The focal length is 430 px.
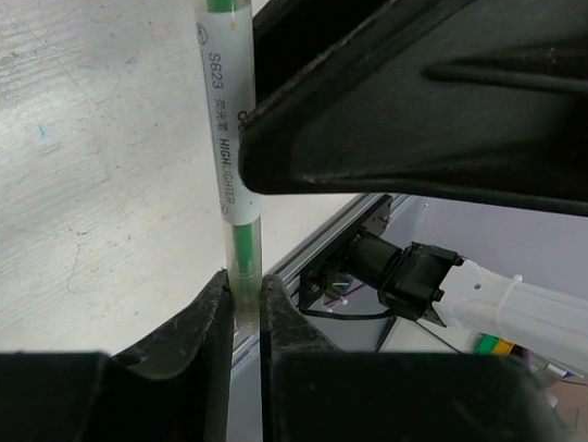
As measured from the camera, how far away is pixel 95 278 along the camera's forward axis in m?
0.253

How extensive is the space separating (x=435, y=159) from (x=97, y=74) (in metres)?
0.181

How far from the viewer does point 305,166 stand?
0.240 ft

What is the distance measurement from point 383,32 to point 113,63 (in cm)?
18.3

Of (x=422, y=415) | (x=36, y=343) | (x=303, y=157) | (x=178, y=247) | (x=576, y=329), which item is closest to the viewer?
(x=422, y=415)

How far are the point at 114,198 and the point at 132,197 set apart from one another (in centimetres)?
1.2

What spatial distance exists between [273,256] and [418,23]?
1.216 ft

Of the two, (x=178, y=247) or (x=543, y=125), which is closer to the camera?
(x=543, y=125)

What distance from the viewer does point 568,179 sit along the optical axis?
8.8 cm

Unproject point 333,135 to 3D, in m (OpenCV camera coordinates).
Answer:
(0.006, -0.014, 0.071)

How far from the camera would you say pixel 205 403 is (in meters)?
0.078

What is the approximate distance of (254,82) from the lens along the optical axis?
8.4cm

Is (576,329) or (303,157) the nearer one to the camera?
(303,157)

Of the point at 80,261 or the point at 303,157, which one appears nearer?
the point at 303,157

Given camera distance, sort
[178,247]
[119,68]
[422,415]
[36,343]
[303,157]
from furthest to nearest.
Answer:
1. [178,247]
2. [36,343]
3. [119,68]
4. [303,157]
5. [422,415]

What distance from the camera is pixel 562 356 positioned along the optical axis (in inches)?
15.04

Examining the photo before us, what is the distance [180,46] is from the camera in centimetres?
23.5

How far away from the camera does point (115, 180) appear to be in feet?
0.775

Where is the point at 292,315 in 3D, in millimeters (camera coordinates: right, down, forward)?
(0, 22, 102)

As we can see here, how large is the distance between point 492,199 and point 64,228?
212 millimetres

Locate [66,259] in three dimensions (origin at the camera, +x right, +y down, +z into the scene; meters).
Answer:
(-0.128, 0.022, 0.231)

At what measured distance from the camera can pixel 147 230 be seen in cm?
27.2
